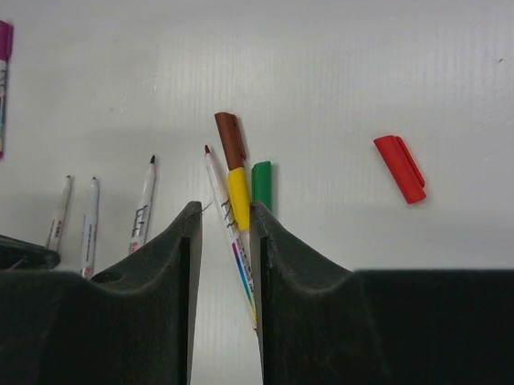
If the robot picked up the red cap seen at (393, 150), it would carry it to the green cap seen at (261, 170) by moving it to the left in the frame.
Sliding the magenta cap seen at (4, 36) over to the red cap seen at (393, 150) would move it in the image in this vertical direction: down.
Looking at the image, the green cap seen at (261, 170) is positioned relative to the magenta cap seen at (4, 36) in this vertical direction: down.
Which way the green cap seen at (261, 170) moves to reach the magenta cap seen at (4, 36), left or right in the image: left.
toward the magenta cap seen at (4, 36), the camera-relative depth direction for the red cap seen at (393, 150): farther
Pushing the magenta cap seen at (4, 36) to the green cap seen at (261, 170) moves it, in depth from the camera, closer
